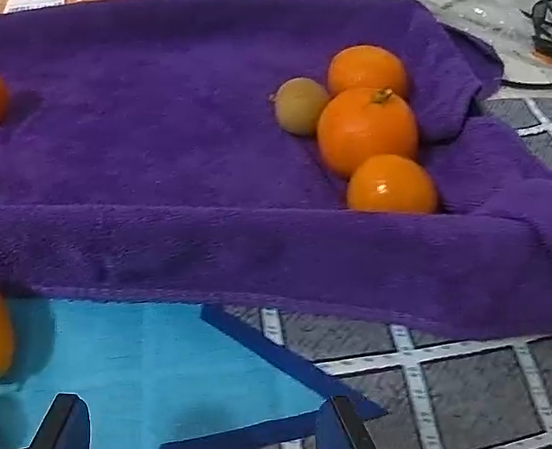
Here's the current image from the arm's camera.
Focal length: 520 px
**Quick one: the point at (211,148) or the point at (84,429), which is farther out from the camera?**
the point at (211,148)

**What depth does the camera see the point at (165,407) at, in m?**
about 0.150 metres

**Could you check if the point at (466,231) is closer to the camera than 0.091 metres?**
no

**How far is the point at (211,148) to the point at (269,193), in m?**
about 0.041 metres

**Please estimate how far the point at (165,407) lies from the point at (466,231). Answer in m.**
about 0.107 metres

